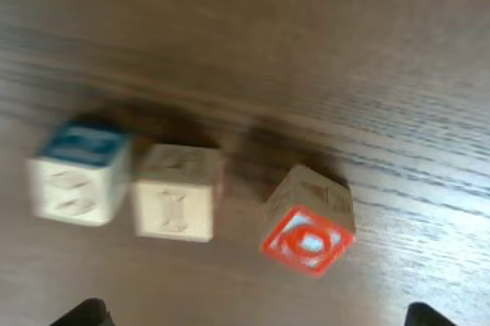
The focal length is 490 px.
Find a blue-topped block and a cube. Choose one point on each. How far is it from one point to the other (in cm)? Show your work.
Blue-topped block: at (87, 143), depth ≈ 19.1 cm
Cube: at (309, 210), depth ≈ 18.4 cm
Difference across the image ≈ 9.1 cm
Depth difference = 19.1 - 18.4 = 0.7 cm
Distance = √(difference across the image² + depth difference²) = √(9.1² + 0.7²) = 9.1 cm
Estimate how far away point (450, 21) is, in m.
0.168
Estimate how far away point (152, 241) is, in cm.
24.2
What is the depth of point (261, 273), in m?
0.246
